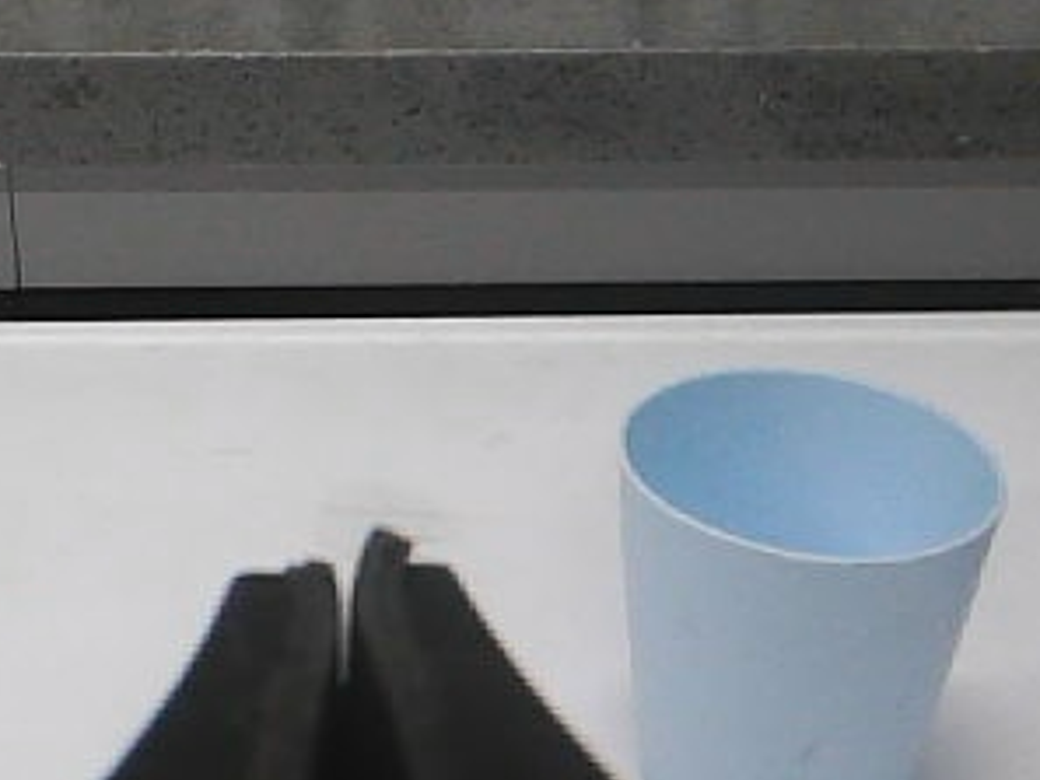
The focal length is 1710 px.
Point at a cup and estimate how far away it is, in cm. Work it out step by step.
Position in the image: (810, 610)
Edges: (628, 613), (968, 613)
Size in the image = 968 − 628 = 340 px
Real size ≈ 6.7 cm
Depth = focal length × real size / size in the image = 1710 × 6.7 / 340 = 33.7 cm
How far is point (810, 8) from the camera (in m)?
0.588
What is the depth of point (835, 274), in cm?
60.0
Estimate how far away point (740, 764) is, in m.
0.355
